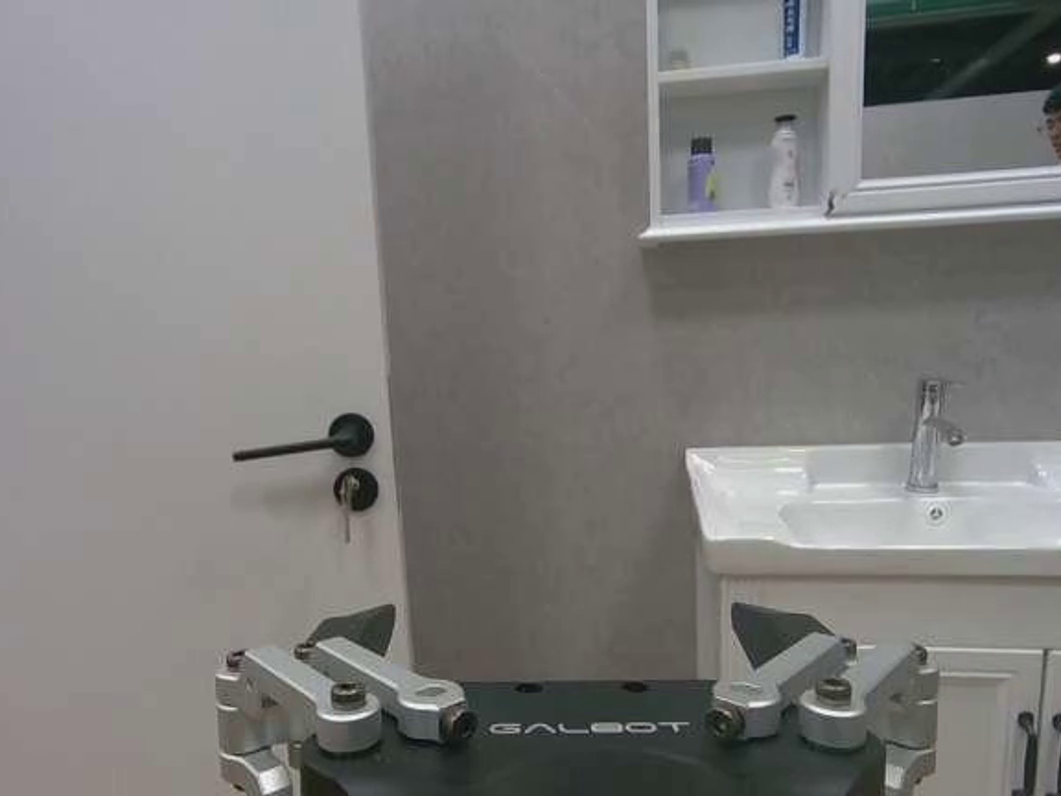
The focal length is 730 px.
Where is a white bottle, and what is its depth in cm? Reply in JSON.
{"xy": [785, 146], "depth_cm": 116.9}
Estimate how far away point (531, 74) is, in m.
1.276
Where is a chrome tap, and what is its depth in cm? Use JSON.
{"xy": [932, 428], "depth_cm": 119.3}
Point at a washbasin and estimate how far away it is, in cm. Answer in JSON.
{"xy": [1017, 507], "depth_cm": 115.8}
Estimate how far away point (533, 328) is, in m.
1.354
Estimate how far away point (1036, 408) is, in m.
1.246
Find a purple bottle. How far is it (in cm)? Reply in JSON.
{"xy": [702, 164], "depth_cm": 117.8}
